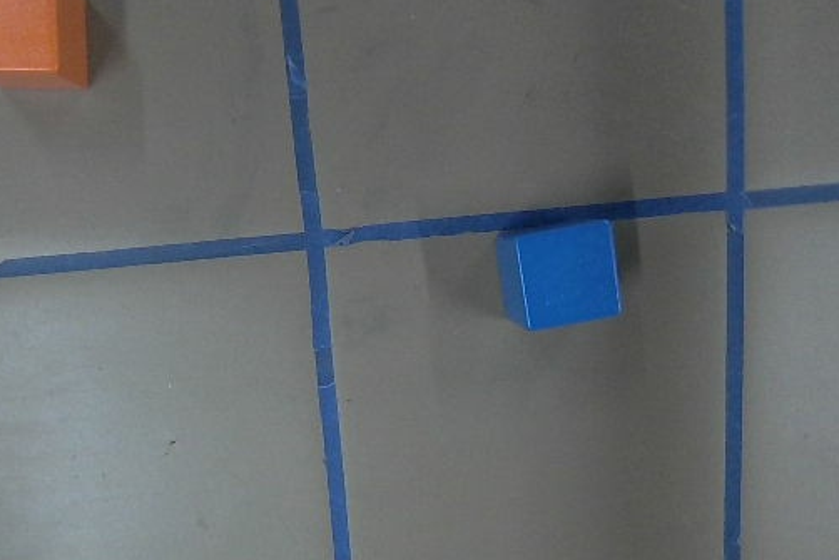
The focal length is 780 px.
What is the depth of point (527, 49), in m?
0.419
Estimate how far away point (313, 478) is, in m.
0.464
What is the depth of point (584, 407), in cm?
45.7
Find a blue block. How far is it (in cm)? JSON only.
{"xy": [560, 269], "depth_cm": 39.2}
